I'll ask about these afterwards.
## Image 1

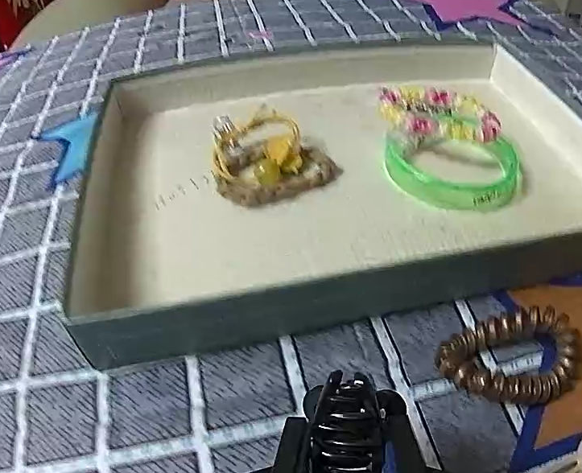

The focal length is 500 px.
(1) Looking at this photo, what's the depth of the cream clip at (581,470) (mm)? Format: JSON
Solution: {"estimate_mm": 144}
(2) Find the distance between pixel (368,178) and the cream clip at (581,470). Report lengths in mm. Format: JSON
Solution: {"estimate_mm": 181}
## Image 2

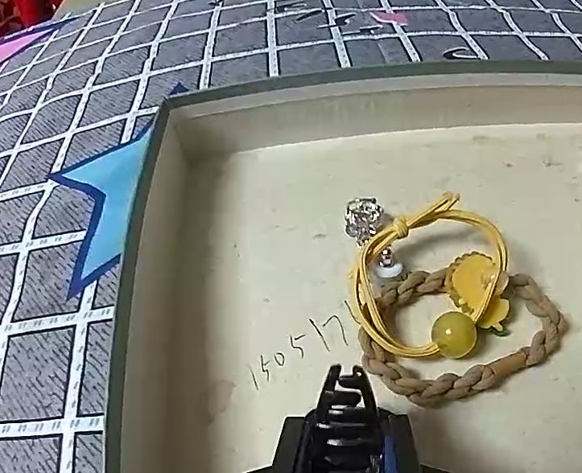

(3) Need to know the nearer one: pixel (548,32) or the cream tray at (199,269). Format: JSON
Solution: {"estimate": "cream tray at (199,269)"}
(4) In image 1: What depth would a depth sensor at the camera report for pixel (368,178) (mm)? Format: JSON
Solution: {"estimate_mm": 267}
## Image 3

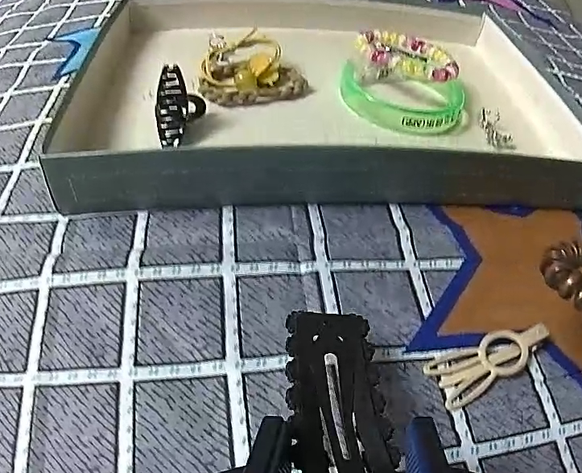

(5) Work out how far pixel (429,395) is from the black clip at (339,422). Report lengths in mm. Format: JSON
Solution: {"estimate_mm": 54}
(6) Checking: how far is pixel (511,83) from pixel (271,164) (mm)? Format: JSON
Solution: {"estimate_mm": 227}
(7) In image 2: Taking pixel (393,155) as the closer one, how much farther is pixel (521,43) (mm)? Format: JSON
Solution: {"estimate_mm": 66}
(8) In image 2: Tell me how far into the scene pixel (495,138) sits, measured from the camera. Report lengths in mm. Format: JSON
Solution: {"estimate_mm": 205}
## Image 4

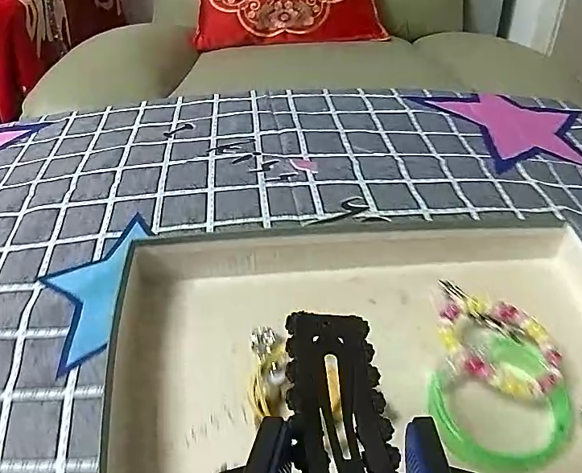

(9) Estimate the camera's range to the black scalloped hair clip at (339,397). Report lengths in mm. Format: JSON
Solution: {"estimate_mm": 135}
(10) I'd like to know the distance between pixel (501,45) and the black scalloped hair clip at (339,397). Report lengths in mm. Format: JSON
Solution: {"estimate_mm": 977}
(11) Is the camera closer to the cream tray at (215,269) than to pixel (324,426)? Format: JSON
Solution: {"estimate": false}
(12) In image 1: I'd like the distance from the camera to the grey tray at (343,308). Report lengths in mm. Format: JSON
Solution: {"estimate_mm": 194}
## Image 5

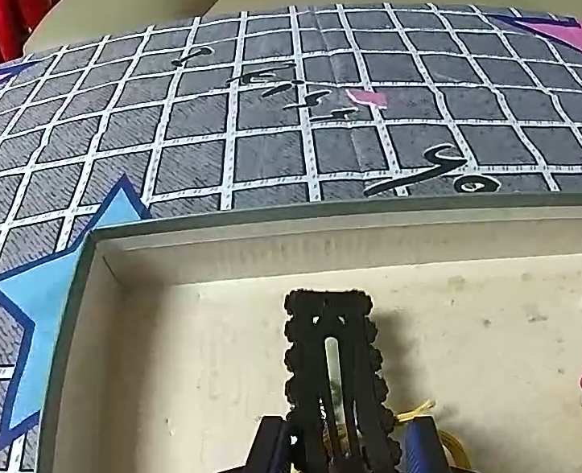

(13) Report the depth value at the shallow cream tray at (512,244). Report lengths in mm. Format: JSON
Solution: {"estimate_mm": 181}
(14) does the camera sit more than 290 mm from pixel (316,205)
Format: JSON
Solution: {"estimate": false}
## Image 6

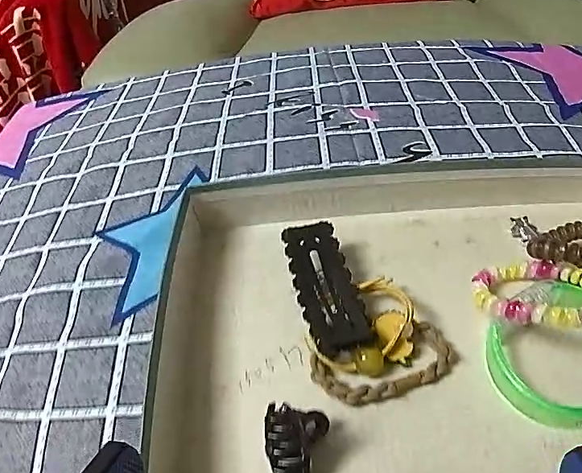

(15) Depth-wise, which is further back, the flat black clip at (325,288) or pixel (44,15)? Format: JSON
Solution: {"estimate": "pixel (44,15)"}
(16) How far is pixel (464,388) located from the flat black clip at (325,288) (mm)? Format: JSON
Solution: {"estimate_mm": 79}
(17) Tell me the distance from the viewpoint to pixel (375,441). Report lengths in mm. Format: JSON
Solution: {"estimate_mm": 191}
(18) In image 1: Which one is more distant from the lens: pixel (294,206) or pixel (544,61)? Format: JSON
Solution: {"estimate": "pixel (544,61)"}
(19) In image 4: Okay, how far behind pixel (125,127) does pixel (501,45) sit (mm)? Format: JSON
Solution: {"estimate_mm": 437}
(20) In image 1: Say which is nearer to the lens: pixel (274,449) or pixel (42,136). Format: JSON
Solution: {"estimate": "pixel (274,449)"}
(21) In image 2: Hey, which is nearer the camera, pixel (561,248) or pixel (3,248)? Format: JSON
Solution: {"estimate": "pixel (561,248)"}
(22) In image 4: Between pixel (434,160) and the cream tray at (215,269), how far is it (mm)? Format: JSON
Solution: {"estimate_mm": 229}
